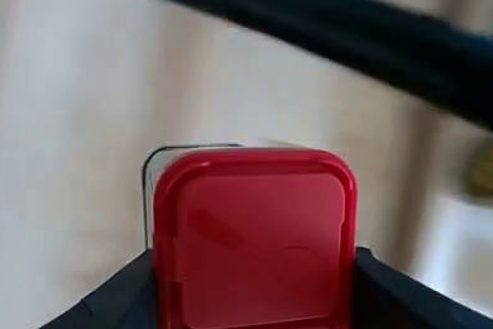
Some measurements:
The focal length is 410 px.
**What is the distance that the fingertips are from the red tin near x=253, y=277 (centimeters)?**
2.2

